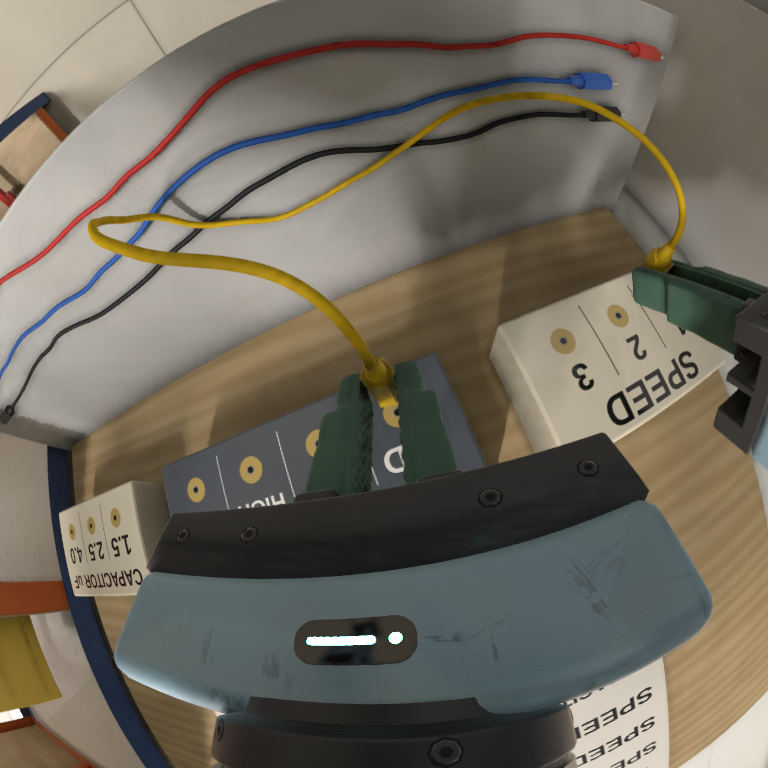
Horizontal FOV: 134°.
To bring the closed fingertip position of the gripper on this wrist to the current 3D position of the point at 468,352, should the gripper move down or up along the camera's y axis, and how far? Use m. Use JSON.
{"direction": "up", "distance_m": 0.026}

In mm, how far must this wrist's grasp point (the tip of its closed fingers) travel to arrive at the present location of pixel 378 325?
131

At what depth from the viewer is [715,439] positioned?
184mm

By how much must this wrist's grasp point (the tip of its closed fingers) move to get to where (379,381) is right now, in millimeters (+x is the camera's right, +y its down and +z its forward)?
(-1, -2, -19)

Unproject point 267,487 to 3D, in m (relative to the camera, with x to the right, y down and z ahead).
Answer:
(-0.074, 0.066, 0.193)

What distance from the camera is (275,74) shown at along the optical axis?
0.102m

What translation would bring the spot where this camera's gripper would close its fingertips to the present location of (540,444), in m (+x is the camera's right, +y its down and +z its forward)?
(0.104, 0.039, 0.046)

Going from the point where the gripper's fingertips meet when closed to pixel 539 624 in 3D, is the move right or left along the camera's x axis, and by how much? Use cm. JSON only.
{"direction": "right", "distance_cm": 2.2}

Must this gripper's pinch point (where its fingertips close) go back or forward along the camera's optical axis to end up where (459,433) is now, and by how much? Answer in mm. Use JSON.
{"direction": "forward", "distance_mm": 30}

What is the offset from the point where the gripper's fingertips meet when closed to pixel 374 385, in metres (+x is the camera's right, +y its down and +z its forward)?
(-0.004, 0.000, -0.018)

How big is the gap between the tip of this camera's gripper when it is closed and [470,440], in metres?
0.065

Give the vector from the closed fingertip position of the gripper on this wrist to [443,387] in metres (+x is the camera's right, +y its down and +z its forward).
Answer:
(0.036, 0.001, 0.040)

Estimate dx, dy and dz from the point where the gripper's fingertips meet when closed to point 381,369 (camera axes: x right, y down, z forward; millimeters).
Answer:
(-1, -7, -23)

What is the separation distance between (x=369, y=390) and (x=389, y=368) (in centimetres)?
1.4

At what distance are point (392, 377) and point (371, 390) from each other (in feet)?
0.034

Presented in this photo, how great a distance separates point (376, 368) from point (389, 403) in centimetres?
3.5

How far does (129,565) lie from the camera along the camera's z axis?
0.631ft

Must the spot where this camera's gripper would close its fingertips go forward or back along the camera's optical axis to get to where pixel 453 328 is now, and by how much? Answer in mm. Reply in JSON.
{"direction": "forward", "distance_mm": 108}

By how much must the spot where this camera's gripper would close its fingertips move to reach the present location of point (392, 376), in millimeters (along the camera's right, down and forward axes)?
(4, -4, -16)

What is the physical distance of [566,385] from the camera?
0.179m
